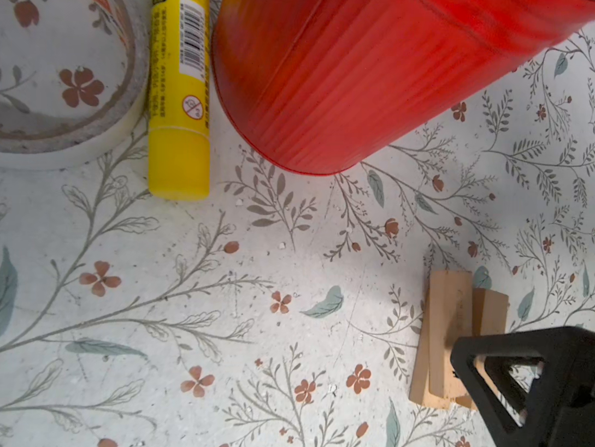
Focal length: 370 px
[INFO] the point at (369, 197)–the smooth yellow glue stick located at (177, 87) distance (cm): 12
[INFO] the point at (485, 417)–the point at (436, 186) distance (cm): 15
[INFO] the point at (163, 419)–the point at (240, 326) distance (cm): 5
